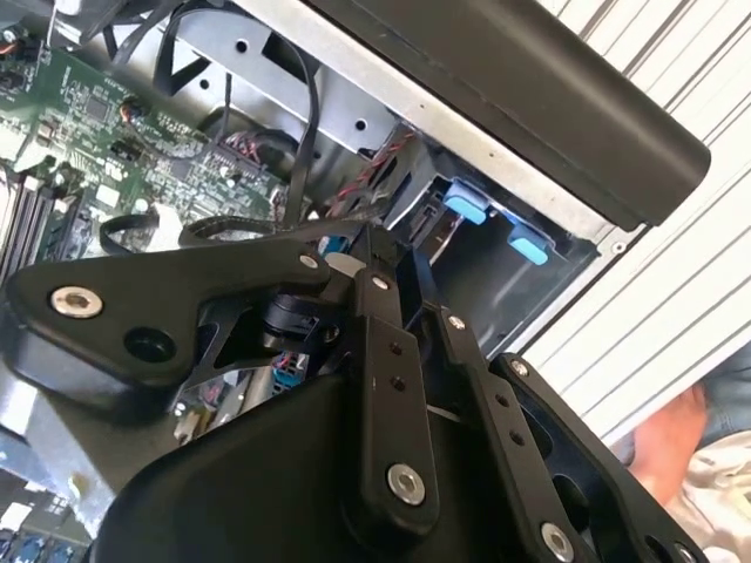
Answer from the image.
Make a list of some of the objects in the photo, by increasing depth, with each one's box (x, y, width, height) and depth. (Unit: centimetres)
black flat cable: [113, 0, 71, 66]; 15.5 cm
blue plastic latch: [444, 182, 44, 43]; 16.9 cm
black flat cable: [102, 25, 17, 36]; 17.3 cm
blue plastic latch: [508, 224, 41, 42]; 17.7 cm
black flat cable: [153, 0, 71, 96]; 21.8 cm
black flat cable: [279, 36, 41, 193]; 22.4 cm
green circuit board: [0, 50, 280, 174]; 28.7 cm

